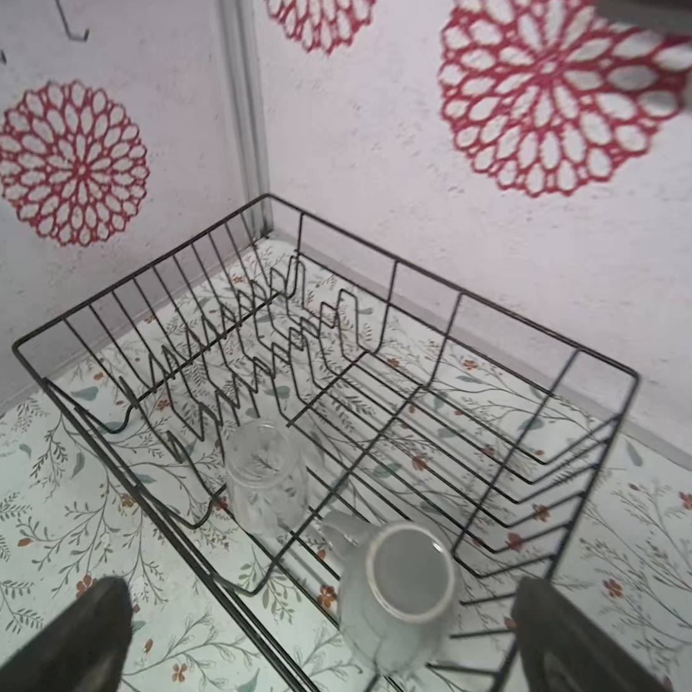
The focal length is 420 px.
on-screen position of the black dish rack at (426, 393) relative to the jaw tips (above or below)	above
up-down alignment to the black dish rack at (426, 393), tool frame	down by 16 cm
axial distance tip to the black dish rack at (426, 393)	36 cm
